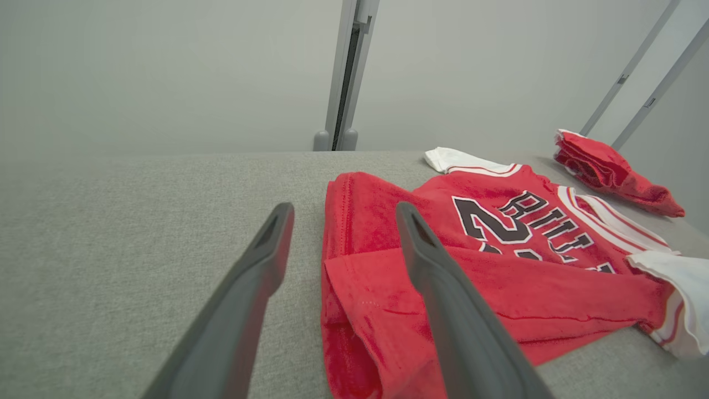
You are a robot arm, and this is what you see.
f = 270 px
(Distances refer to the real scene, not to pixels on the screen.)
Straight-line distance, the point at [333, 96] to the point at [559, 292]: 22.7 in.
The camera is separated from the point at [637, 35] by 32.6 in.
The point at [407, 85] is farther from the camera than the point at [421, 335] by 21.8 in.
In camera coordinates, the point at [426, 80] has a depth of 28.0 in.
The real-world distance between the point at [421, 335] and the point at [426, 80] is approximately 27.3 in.
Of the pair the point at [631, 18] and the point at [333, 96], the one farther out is the point at [631, 18].
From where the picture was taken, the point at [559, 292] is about 8.2 in away.
